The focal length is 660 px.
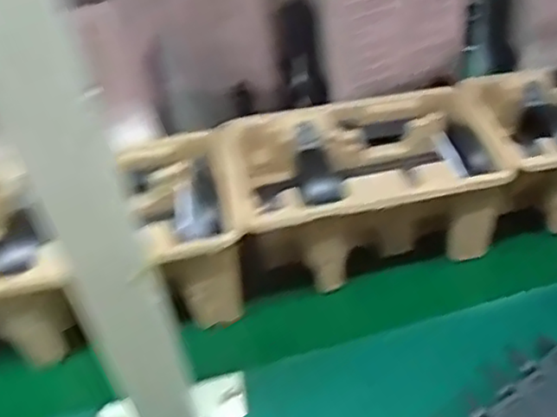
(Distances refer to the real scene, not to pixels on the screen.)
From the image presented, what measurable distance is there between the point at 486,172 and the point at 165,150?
27.5 centimetres

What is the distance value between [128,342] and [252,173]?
0.207m

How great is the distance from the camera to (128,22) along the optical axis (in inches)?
23.85

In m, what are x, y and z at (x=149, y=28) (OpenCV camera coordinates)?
(-0.119, -0.171, 0.646)

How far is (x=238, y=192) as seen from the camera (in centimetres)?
54.7

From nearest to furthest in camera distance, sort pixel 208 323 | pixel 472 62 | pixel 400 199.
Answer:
pixel 400 199
pixel 208 323
pixel 472 62

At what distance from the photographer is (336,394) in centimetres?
56.4

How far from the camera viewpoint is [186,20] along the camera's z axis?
66.6 cm

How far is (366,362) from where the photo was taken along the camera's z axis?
559mm

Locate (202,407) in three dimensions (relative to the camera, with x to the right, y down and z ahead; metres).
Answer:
(-0.051, 0.143, 0.518)

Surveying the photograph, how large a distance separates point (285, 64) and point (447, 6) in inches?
7.79

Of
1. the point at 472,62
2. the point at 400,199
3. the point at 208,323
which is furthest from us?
the point at 472,62

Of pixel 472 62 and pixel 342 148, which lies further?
pixel 472 62

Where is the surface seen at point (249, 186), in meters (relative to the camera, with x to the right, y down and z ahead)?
(-0.022, -0.020, 0.562)

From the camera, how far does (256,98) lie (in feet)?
2.325

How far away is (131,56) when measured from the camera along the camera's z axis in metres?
0.610

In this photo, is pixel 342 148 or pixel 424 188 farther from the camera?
pixel 342 148

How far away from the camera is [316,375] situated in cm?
57.1

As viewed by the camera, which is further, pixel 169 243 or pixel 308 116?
pixel 308 116

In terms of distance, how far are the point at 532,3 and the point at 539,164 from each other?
7.72 inches

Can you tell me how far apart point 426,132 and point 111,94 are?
272mm

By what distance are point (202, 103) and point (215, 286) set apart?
0.937ft

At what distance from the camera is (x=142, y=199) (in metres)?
0.594
